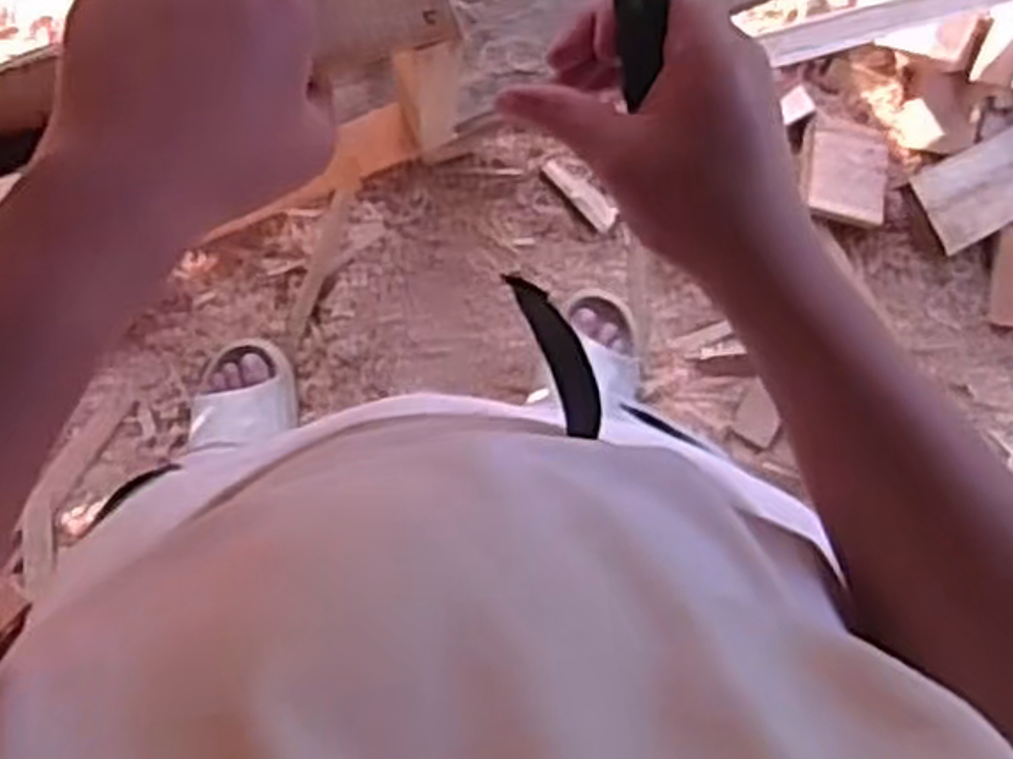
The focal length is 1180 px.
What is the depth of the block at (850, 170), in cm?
144.0
